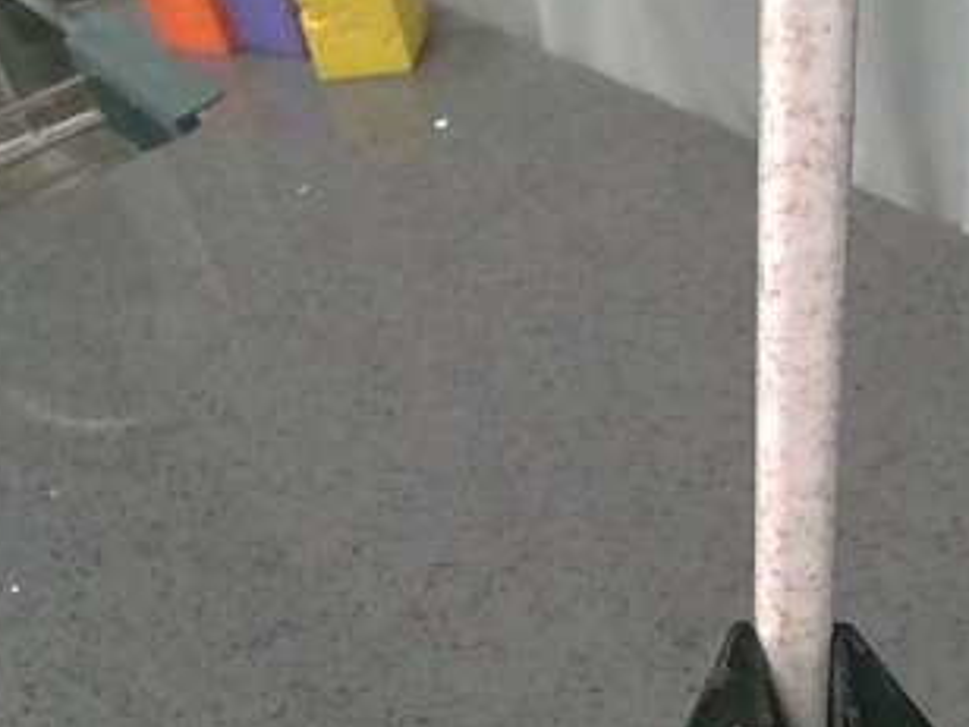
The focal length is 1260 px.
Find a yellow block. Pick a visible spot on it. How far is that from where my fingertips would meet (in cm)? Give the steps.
Where the fingertips would meet: at (754, 661), depth ≈ 10.0 cm
Yellow block: at (363, 17), depth ≈ 74.8 cm
Forward = object depth − fingertip depth = 74.8 − 10.0 = 64.8 cm
Right of the fingertips ≈ -18.3 cm
Down from the fingertips ≈ -24.0 cm
Distance = √(forward² + right² + down²) = √(64.8² + (-18.3)² + (-24.0)²) = 71.5 cm
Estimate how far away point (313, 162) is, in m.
0.706
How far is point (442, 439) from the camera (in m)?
0.509
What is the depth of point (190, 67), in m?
0.815
